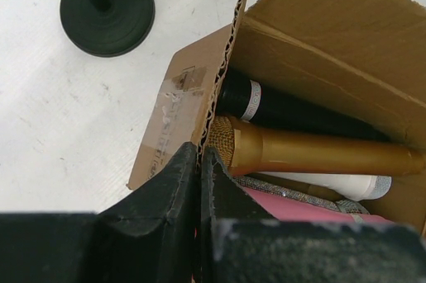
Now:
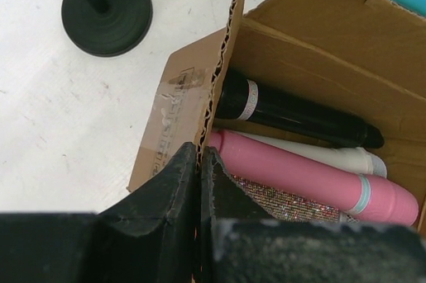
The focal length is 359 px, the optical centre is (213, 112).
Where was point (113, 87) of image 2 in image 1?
[113, 89]
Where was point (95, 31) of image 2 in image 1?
[95, 30]
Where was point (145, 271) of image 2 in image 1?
on the gripper
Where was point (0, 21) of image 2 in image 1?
out of view
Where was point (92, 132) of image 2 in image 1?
[91, 135]
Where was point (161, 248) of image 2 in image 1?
on the gripper
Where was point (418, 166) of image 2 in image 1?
out of view
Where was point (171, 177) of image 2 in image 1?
on the gripper
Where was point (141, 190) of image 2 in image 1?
on the gripper
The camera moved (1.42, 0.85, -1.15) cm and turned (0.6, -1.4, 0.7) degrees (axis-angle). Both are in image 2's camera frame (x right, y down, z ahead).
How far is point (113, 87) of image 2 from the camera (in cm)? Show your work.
In image 1: (113, 89)
Lens distortion: small
Without the rotation = (113, 89) rotated by (-0.6, 1.4, -0.7) degrees = (122, 94)
Disparity in x = 122 - 113 = 9 px, too small to triangulate
Depth ~ 43.0 cm
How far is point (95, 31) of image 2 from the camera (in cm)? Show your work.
In image 1: (95, 30)
Lens distortion: small
Without the rotation = (95, 30) rotated by (-0.6, 1.4, -0.7) degrees = (104, 36)
Disparity in x = 104 - 95 = 9 px, too small to triangulate
Depth ~ 42.1 cm
